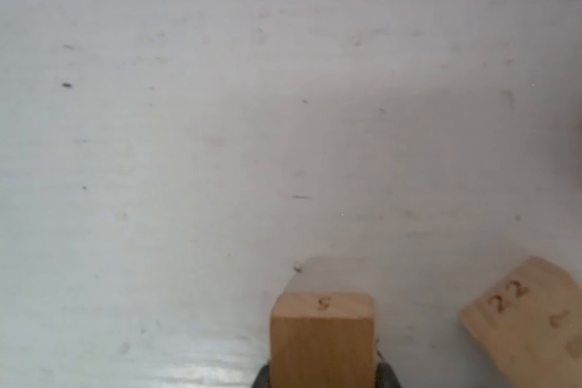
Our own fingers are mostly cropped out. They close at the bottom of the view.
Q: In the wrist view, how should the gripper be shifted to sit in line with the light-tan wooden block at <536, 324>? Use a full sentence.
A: Move 4.8 centimeters to the right and 2.5 centimeters up to align with the light-tan wooden block at <536, 324>.
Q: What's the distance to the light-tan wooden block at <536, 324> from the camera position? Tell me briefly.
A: 8.1 centimeters.
